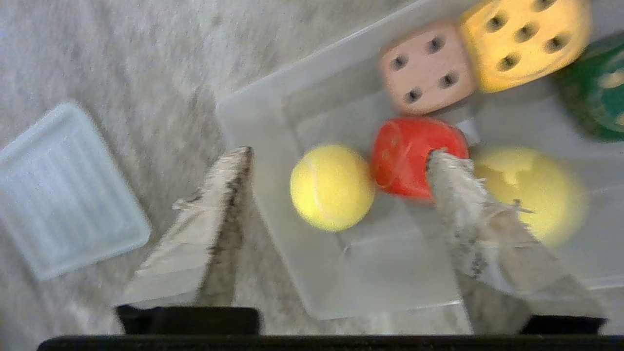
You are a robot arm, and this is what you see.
How wide is the balls from the gripper's point of view (centimetres)? Leave out the unit.
Answer: 6.5
the depth at the red die near <409, 151> (centimetres)? Leave out the unit.
Answer: 20.9
depth of the dark green die near <600, 93>
In centimetres, please. Leave out the unit.
Answer: 16.5
